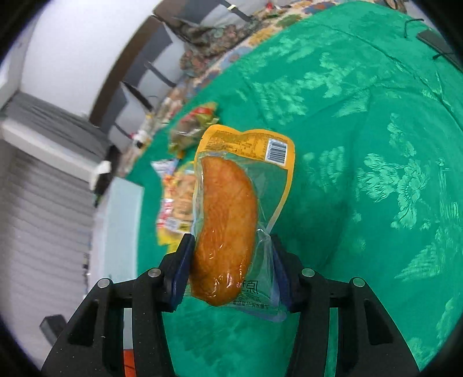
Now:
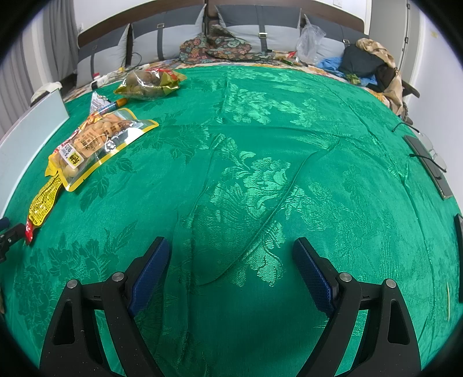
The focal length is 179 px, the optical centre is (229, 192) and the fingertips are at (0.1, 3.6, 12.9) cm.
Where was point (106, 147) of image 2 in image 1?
[197, 202]
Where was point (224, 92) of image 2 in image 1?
[254, 98]
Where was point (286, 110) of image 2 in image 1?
[313, 85]
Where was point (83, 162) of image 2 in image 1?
[191, 225]
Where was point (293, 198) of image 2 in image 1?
[357, 180]
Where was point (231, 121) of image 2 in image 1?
[279, 128]
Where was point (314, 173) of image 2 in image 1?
[364, 145]
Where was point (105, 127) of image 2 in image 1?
[189, 190]
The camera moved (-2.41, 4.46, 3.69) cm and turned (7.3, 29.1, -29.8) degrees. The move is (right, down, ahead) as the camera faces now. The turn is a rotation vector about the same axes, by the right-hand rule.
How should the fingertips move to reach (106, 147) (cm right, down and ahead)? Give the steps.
In image 1: (197, 202)
Lens distortion: too large to triangulate
Depth ≈ 17.2 cm
Right of the camera ≈ -14.7 cm
Down from the camera ≈ -5.4 cm
Offset = (right, down, depth) − fingertips = (-14.7, -5.4, 17.2) − (0.1, 3.6, 12.9) = (-14.8, -9.0, 4.3) cm
Is that point where the fingertips would close? no
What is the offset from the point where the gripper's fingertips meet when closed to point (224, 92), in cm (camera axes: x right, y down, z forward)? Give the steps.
In image 1: (254, 98)
Lens distortion: too large to triangulate
Depth ≈ 26.9 cm
Right of the camera ≈ -0.8 cm
Down from the camera ≈ -16.7 cm
Offset = (right, down, depth) − fingertips = (-0.8, -16.7, 26.9) − (0.1, 3.6, 12.9) = (-0.9, -20.3, 14.0) cm
Is that point where the fingertips would close? no
